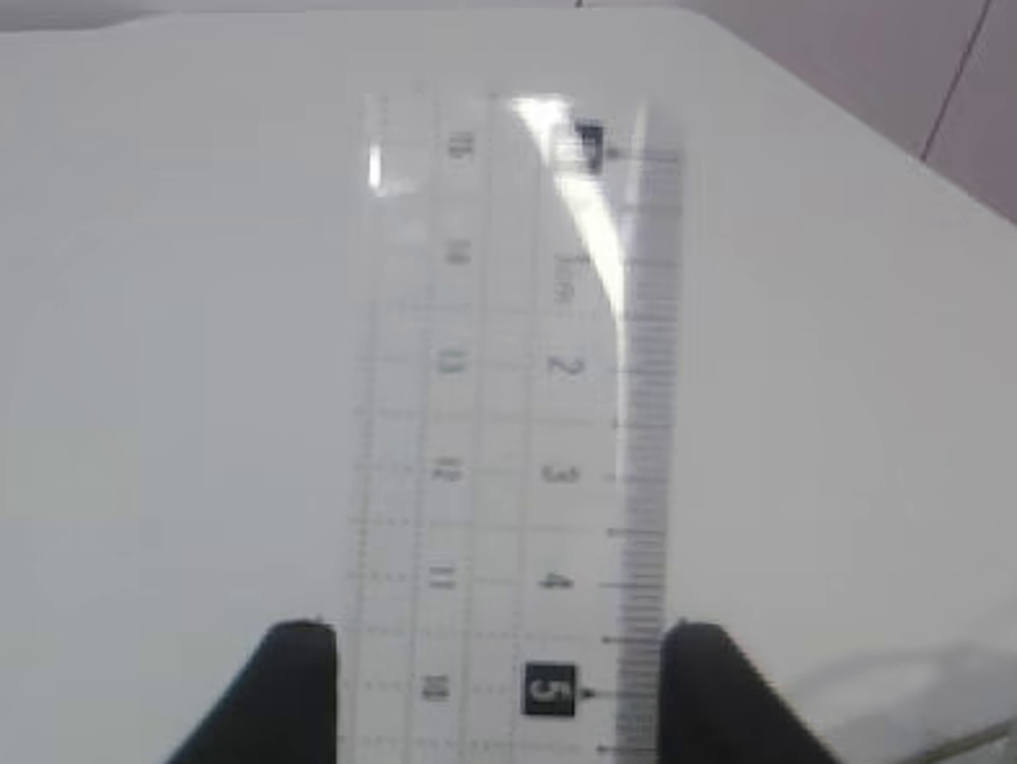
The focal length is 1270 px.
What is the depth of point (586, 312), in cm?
11.6
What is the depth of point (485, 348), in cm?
11.6
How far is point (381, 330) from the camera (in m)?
0.116
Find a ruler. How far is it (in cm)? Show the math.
Location: (518, 353)
Edge pixels: (351, 565), (664, 582)
Span in the image = √((664 − 351)² + (582 − 565)²) = 313 px
Real span ≈ 2.9 cm
Depth = focal length × real span / span in the image = 1270 × 2.9 / 313 = 11.8 cm
